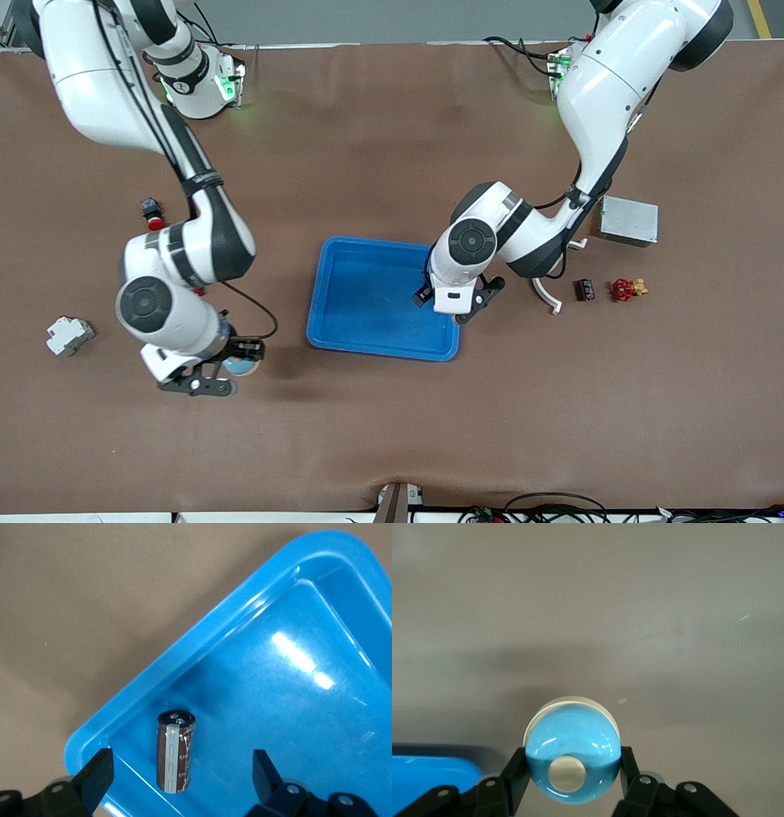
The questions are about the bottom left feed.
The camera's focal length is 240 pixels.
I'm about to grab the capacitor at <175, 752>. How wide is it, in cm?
around 2.5 cm
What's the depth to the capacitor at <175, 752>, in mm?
around 176 mm
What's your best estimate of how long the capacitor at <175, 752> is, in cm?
around 6.6 cm
